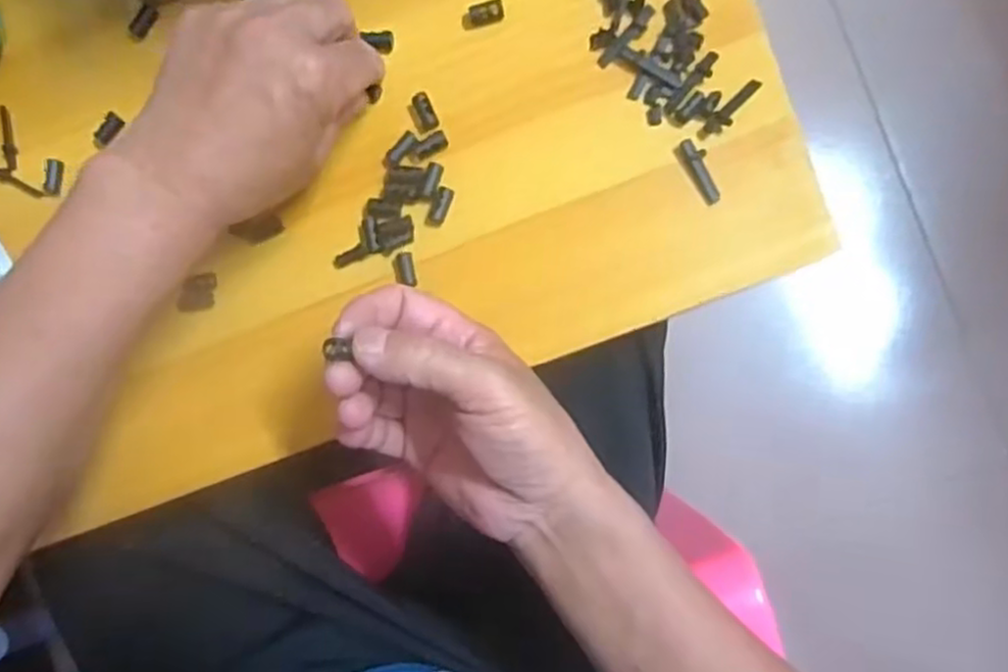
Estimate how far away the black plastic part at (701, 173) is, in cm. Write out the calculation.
Opposite edges: (684, 140), (717, 204)
Physical size ≈ 3.7 cm
Apparent size = √((717 - 684)² + (204 - 140)²) = 72 px
Focal length ≈ 740 px
Depth = focal length · physical size / apparent size = 740 · 3.7 / 72 = 38.0 cm
